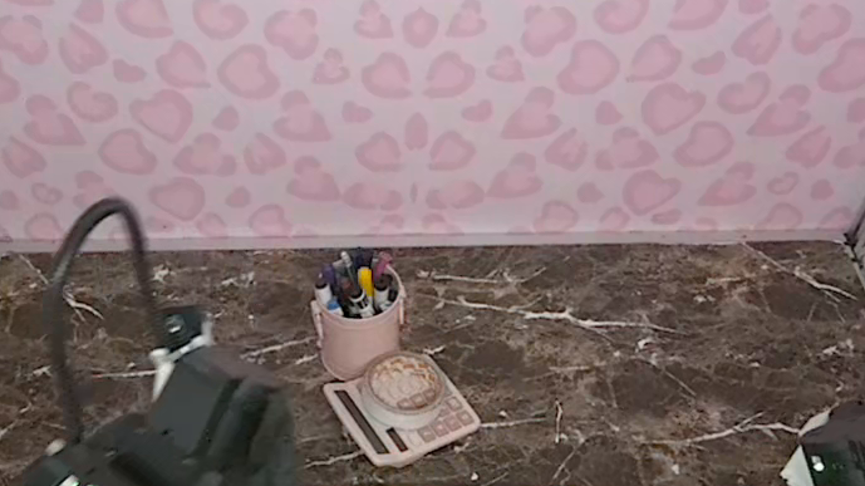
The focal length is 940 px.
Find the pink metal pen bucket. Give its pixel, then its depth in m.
(354, 351), 1.066 m
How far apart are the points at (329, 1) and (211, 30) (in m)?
0.14
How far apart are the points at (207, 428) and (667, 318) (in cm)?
77.6
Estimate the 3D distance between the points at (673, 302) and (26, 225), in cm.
84.7
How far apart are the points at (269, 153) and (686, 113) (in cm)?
50.6
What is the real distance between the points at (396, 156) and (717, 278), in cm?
43.6
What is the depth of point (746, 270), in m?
1.20
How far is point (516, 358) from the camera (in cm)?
111.7
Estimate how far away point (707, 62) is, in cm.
107.2
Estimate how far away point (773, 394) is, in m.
1.08
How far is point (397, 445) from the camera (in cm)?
100.5
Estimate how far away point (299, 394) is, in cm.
107.6
